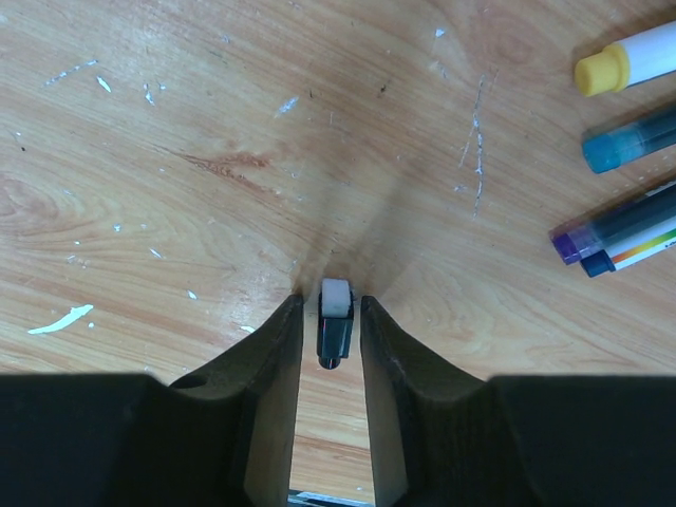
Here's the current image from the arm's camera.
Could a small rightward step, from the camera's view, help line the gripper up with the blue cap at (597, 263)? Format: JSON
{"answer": "yes"}
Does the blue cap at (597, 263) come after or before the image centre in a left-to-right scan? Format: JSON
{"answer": "after"}
